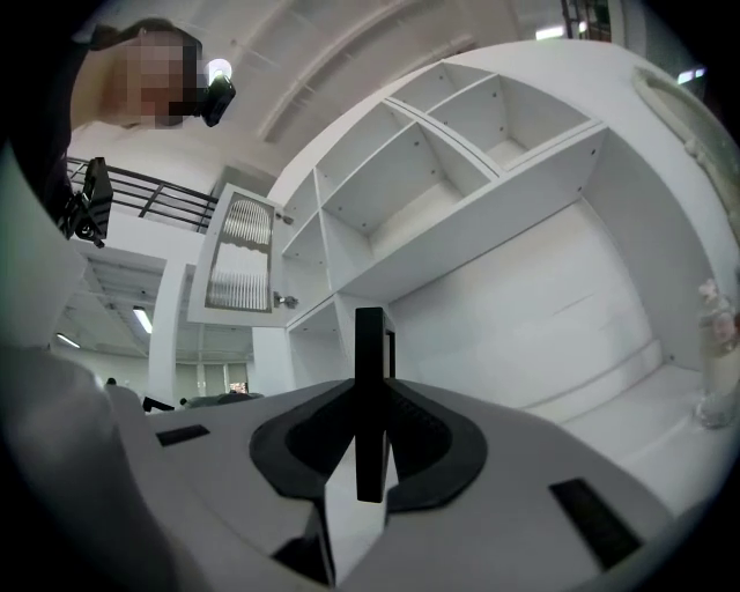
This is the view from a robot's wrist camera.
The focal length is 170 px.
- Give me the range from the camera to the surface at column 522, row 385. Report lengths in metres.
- approx. 0.339 metres
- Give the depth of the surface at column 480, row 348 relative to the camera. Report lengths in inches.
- approx. 16.6 inches
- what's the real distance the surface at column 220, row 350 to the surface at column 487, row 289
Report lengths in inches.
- approx. 228.5 inches
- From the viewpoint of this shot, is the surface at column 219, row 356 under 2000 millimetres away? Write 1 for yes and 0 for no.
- 0
